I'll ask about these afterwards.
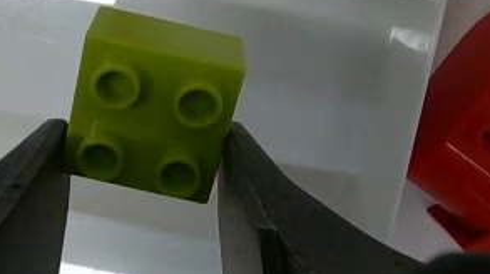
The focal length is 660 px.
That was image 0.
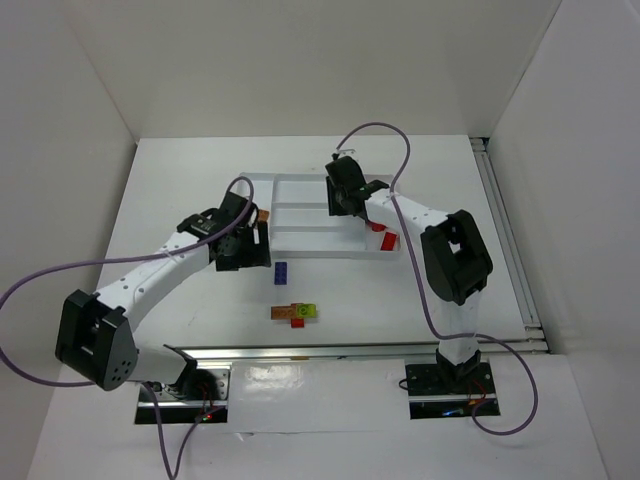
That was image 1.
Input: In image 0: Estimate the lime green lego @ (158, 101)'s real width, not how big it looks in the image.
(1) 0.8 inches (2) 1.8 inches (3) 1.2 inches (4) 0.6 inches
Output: (3)
